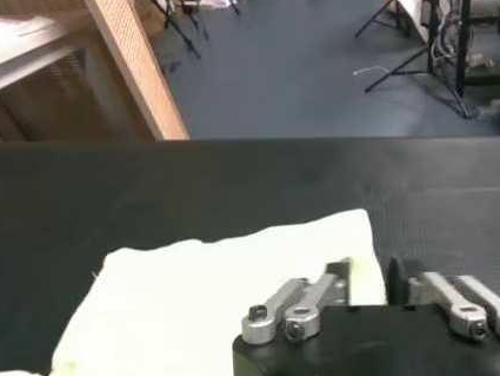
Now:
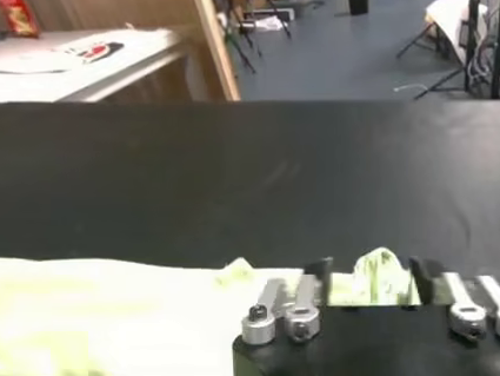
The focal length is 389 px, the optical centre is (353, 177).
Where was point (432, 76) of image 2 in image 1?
[393, 57]
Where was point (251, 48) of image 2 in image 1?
[196, 30]
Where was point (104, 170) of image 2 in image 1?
out of view
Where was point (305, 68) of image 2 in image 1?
[256, 51]
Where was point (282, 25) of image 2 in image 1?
[231, 2]
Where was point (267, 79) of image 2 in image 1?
[212, 66]
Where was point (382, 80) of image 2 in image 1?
[340, 63]
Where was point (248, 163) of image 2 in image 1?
[63, 289]
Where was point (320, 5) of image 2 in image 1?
out of view
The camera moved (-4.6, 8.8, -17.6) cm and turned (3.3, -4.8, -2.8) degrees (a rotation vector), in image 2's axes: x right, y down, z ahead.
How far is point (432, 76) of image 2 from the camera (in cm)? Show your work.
In image 1: (393, 57)
Lens distortion: small
Corrected for the turn = (393, 57) rotated by (-3.3, 4.8, 2.8) degrees = (431, 83)
Disparity in y = 83 - 76 = 7 px, too small to triangulate
Depth by eye: about 280.3 cm
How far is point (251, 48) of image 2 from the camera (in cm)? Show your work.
In image 1: (196, 30)
Lens distortion: small
Corrected for the turn = (196, 30) rotated by (-3.3, 4.8, 2.8) degrees = (242, 53)
Disparity in x = 242 - 251 = -9 px, too small to triangulate
Depth by eye: about 392.2 cm
